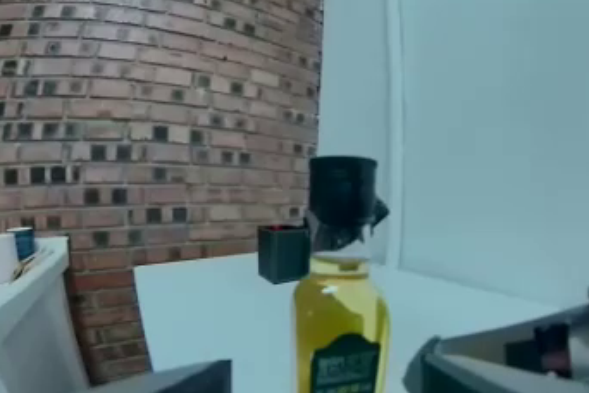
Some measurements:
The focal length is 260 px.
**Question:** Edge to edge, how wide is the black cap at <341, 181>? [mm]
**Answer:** 28

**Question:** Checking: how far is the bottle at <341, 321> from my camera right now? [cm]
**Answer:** 10.9

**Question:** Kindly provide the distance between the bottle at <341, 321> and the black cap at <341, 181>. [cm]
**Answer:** 6.0

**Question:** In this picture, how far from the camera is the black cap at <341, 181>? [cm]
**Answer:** 10.9

